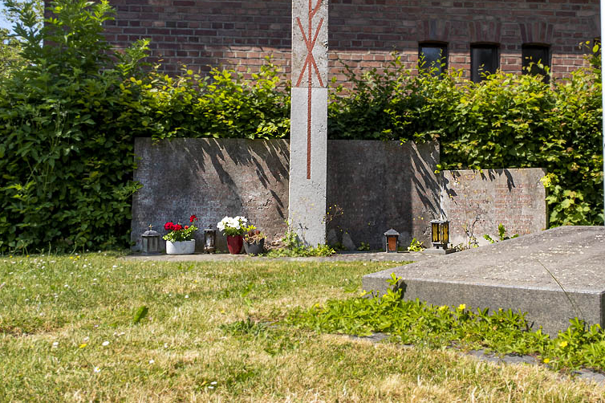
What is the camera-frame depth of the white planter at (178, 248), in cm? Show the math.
Opposite edges: (165, 248), (195, 246)
Physical span across the view ≈ 36.9 cm
Span in the image = √((195 − 165)² + (248 − 246)²) = 30 px
Focal length ≈ 640 px
Distance = focal length × physical span ÷ span in the image = 640 × 36.9 ÷ 30 = 787.2 cm
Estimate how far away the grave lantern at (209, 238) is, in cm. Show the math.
Opposite edges: (209, 226), (209, 254)
Physical span across the view ≈ 35.7 cm
Span in the image = 254 − 226 = 28 px
Distance = focal length × physical span ÷ span in the image = 640 × 35.7 ÷ 28 = 816.0 cm
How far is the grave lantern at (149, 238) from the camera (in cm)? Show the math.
Opposite edges: (150, 225), (150, 254)
Physical span across the view ≈ 36.1 cm
Span in the image = 254 − 225 = 29 px
Distance = focal length × physical span ÷ span in the image = 640 × 36.1 ÷ 29 = 796.7 cm
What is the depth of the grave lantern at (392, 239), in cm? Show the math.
Opposite edges: (391, 228), (391, 252)
Physical span across the view ≈ 30.7 cm
Span in the image = 252 − 228 = 24 px
Distance = focal length × physical span ÷ span in the image = 640 × 30.7 ÷ 24 = 818.7 cm
